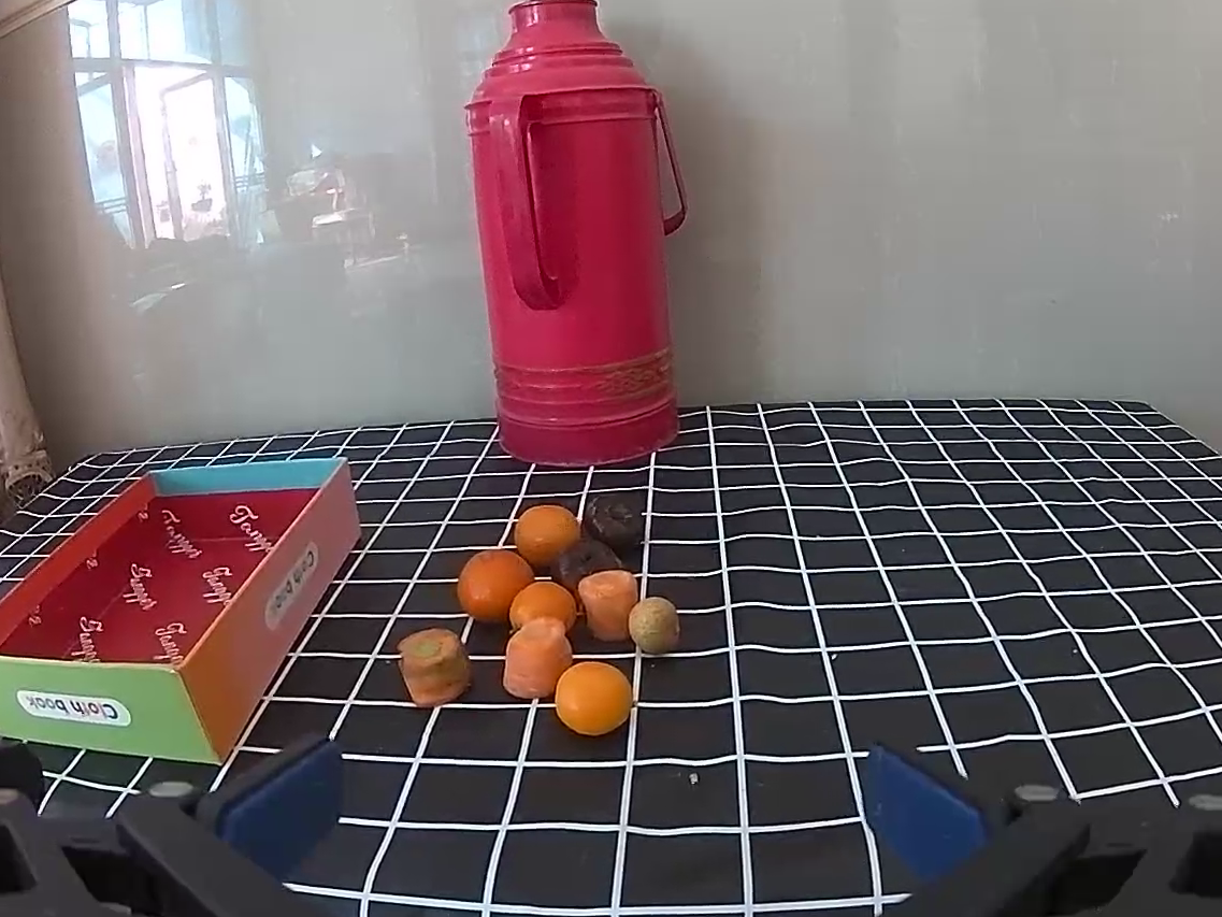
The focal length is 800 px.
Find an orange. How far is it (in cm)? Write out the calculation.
Position in the image: (592, 697)
Opposite edges: (557, 684), (627, 712)
Span in the image = sqrt((627 - 557)^2 + (712 - 684)^2) = 75 px
Physical span: about 3.2 cm
Depth = focal length * physical span / span in the image = 800 * 3.2 / 75 = 34.1 cm
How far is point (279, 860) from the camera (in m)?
0.101
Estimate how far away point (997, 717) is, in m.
0.318
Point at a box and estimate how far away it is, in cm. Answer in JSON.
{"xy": [144, 639], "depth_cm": 41.4}
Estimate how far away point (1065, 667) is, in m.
0.340
